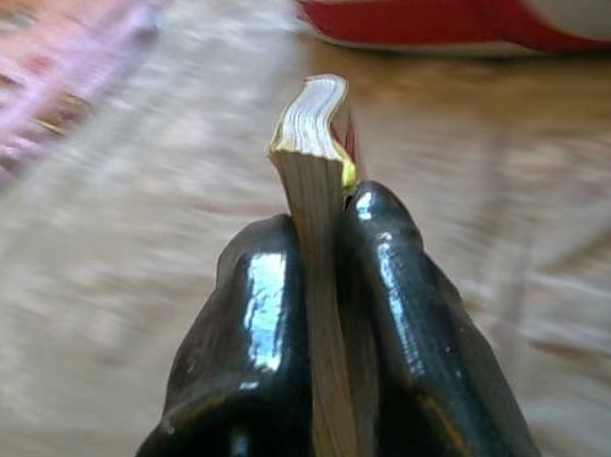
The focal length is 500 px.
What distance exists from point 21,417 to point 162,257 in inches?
6.87

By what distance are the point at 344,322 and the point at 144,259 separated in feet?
1.421

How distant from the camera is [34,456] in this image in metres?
0.352

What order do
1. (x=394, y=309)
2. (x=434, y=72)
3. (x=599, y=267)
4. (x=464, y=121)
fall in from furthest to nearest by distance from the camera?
(x=434, y=72)
(x=464, y=121)
(x=599, y=267)
(x=394, y=309)

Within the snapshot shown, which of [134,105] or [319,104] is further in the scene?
[134,105]

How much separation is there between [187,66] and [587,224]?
2.014 feet

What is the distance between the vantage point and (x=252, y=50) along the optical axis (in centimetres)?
78.3

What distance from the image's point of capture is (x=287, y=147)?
90 millimetres

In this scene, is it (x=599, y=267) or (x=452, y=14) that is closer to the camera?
(x=599, y=267)

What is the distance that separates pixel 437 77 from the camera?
2.072 ft

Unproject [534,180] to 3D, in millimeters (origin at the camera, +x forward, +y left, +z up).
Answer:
(472, -220, 46)

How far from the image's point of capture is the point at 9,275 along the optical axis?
1.623 ft

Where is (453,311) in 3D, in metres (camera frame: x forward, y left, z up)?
(0.064, -0.019, -0.011)

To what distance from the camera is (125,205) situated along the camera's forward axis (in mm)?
551

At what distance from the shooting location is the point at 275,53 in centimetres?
76.4

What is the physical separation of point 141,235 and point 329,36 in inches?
15.81

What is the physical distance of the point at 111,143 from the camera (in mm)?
648

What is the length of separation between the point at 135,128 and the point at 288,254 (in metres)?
0.653

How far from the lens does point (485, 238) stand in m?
0.429

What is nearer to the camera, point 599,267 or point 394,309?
point 394,309

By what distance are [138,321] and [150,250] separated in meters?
0.087

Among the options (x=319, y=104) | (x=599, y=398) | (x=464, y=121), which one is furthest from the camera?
(x=464, y=121)

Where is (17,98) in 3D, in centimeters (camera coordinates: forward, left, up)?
(73.9, 43.3, 19.5)
